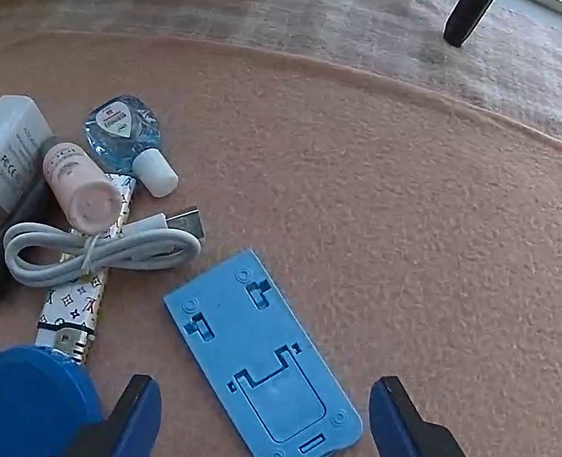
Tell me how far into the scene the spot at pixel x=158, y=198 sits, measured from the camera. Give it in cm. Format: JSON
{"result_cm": 17.6}

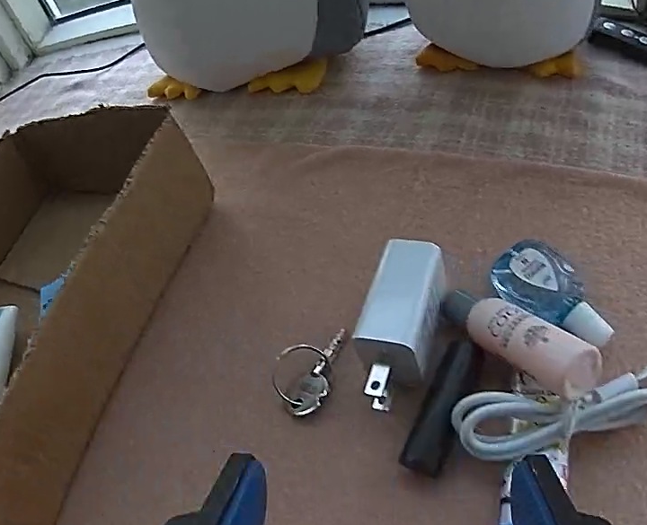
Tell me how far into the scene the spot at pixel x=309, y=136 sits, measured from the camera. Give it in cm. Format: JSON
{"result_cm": 33.2}

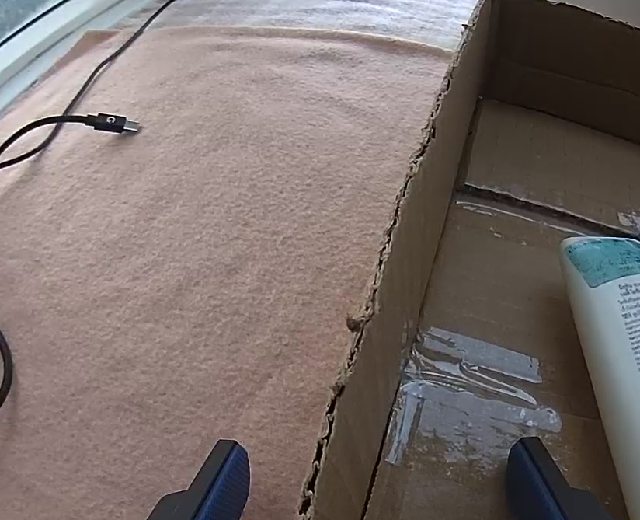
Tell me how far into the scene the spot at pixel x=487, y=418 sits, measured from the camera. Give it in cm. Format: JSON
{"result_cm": 12.3}

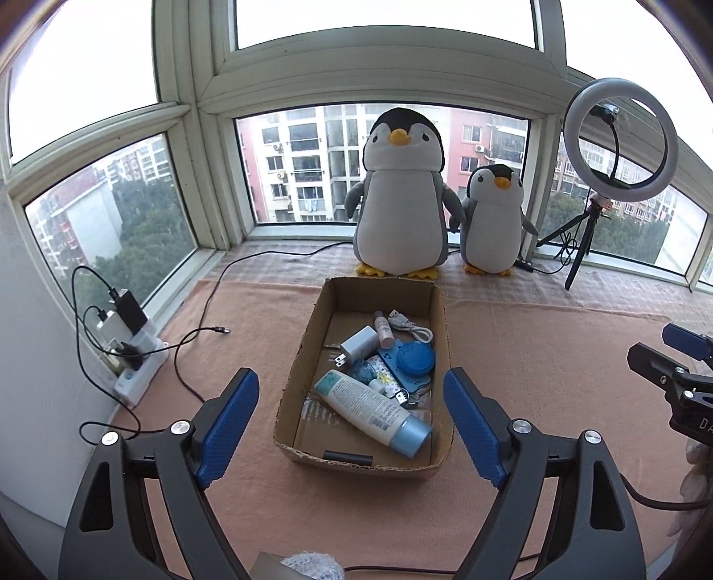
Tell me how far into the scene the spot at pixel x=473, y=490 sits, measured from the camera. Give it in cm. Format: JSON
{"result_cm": 22.1}

